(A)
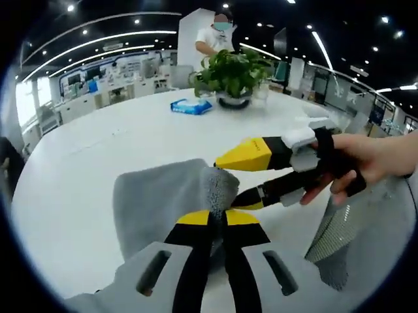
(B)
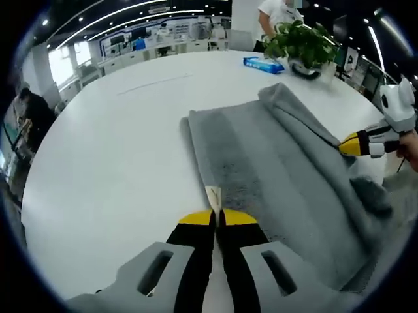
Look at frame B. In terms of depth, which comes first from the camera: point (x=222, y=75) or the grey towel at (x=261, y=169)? the grey towel at (x=261, y=169)
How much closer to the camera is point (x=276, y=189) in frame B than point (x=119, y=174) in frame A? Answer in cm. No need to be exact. 13 centimeters
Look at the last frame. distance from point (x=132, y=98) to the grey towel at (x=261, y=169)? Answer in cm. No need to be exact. 36 centimeters
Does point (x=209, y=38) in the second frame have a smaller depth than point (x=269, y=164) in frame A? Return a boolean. false
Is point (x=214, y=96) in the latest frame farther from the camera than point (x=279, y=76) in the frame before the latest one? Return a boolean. false
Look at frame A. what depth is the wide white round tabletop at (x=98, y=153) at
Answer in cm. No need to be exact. 31 centimeters
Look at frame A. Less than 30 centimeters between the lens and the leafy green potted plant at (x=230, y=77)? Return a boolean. false
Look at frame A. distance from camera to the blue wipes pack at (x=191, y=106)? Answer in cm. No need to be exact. 55 centimeters
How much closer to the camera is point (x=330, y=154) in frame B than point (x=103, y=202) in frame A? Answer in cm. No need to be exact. 4 centimeters
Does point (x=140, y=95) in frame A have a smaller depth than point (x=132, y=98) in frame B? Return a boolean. false
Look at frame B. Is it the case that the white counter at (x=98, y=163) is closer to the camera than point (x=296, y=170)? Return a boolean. false
